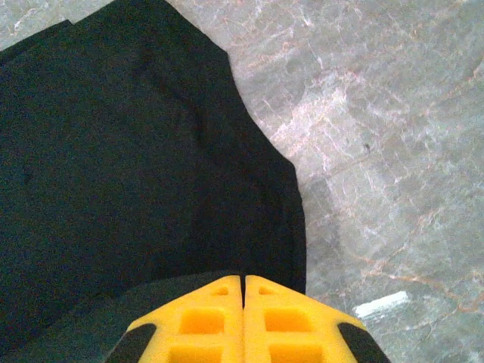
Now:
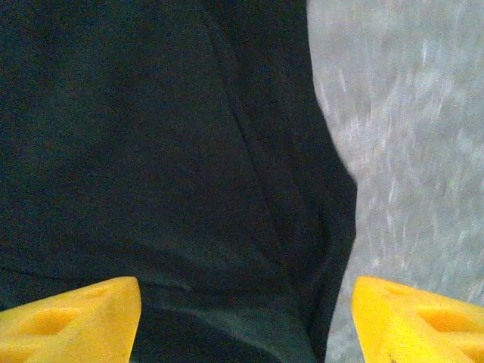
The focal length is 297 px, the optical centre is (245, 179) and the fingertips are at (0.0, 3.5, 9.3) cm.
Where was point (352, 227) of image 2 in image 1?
[293, 185]
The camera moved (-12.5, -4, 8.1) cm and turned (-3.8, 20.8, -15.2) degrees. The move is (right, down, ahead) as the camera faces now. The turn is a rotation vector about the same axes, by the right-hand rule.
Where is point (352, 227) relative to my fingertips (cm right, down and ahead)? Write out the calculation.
Same point in image 1: (293, 185)
Lens distortion: small
Without the rotation = (293, 185) rotated by (3.8, -20.8, 15.2) degrees = (185, 163)
Shift in x = 185 − 352 = -167 px
Pixels from centre = 185 − 245 = -60 px
Depth = (focal length × move right − pixels from centre × move ahead) ÷ shift = (297 × (-12.5) − (-60) × 8.1) ÷ (-167) = (-3712.5 − (-486)) ÷ (-167) = -3226.5 ÷ (-167) = 19.3 cm
Right of the camera = (x − centre x) × depth ÷ focal length = (352 − 245) × 19.3 ÷ 297 = 7.0 cm
Down from the camera = (y − centre y) × depth ÷ focal length = (227 − 179) × 19.3 ÷ 297 = 3.1 cm
Offset = (right, down, depth) − fingertips = (7.0, 3.1, 19.3) − (0.0, 3.5, 9.3) = (7.0, -0.4, 10.0) cm
Between the fingers? no
